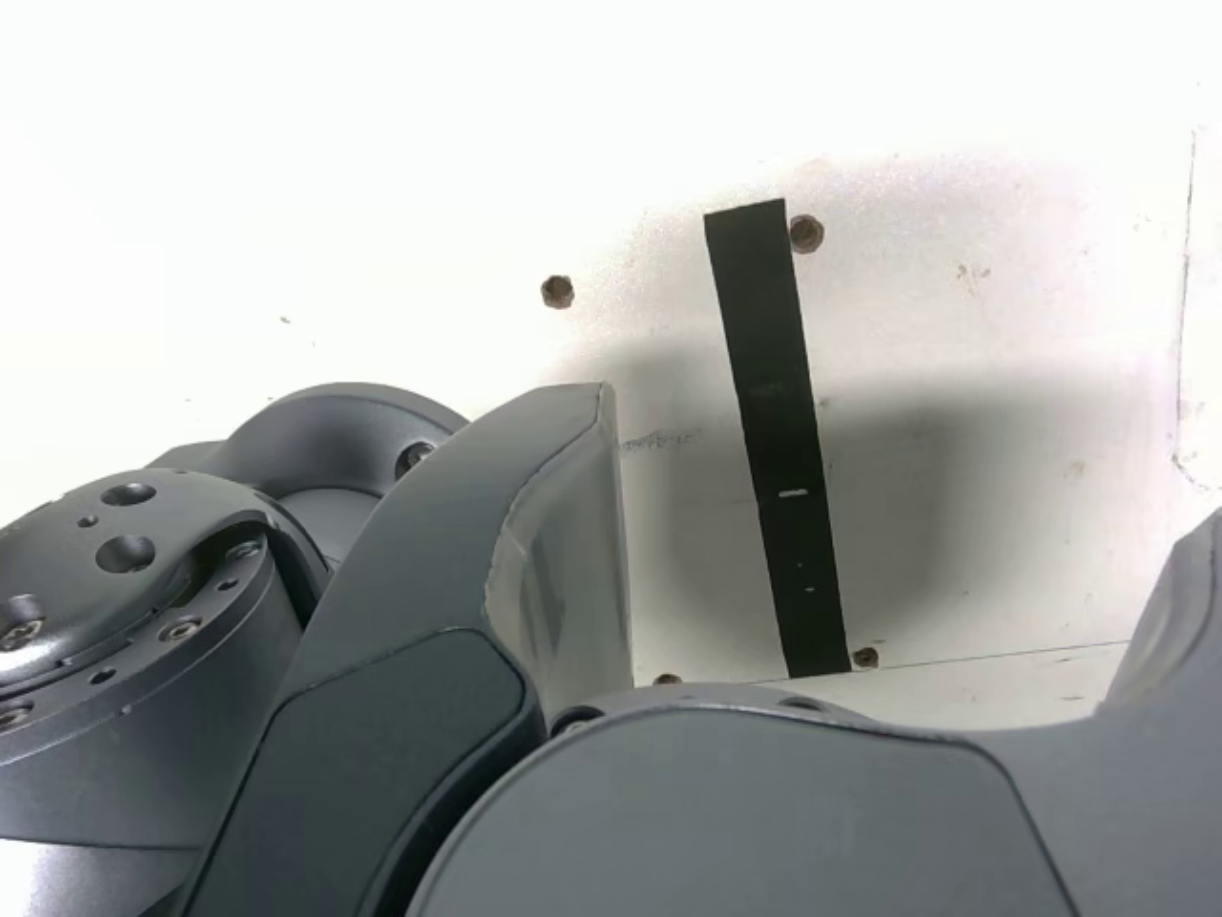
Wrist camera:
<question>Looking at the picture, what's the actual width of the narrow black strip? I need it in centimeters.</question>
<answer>2.0 centimetres</answer>
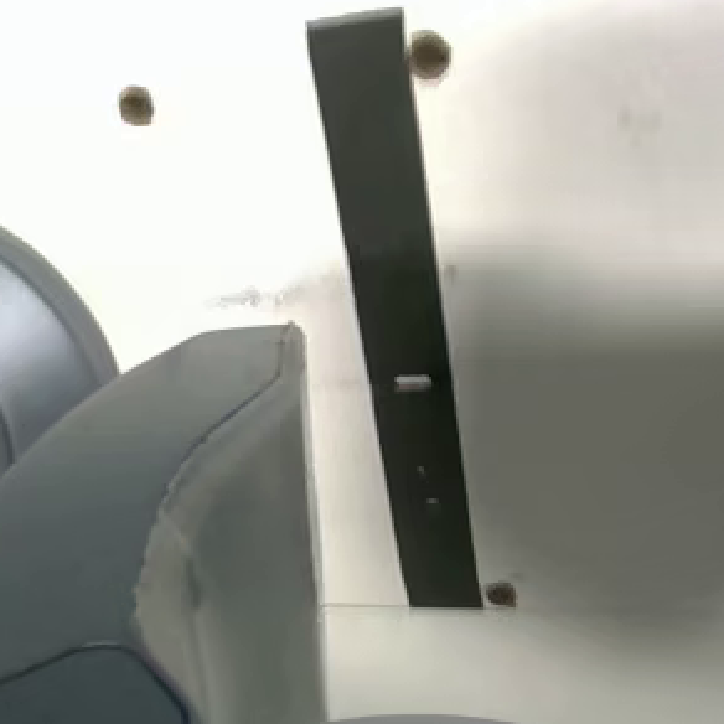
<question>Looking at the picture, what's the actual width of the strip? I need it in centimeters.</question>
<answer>1.9 centimetres</answer>
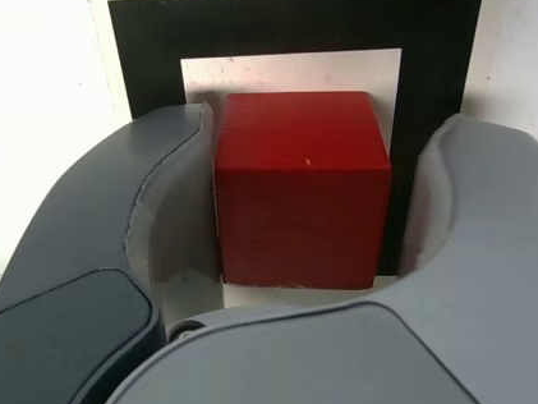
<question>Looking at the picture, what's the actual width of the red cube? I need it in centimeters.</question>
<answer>4.0 centimetres</answer>
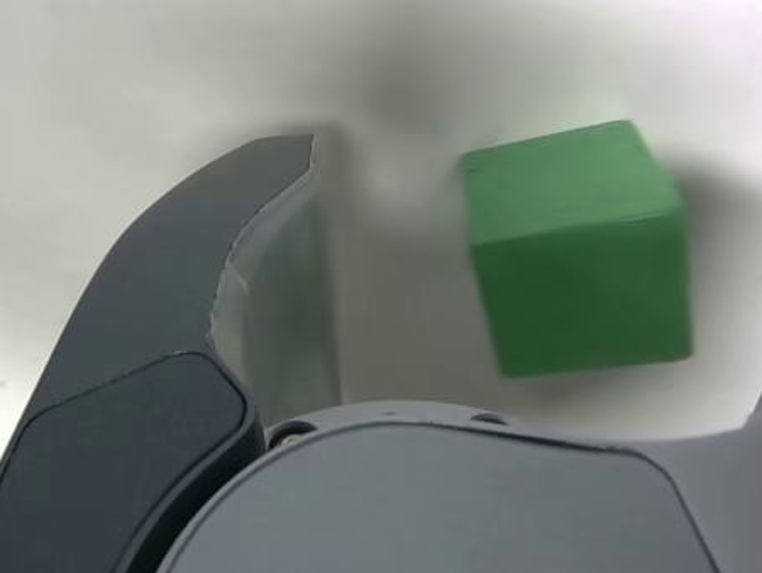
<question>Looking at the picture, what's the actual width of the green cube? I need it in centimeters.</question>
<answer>3.9 centimetres</answer>
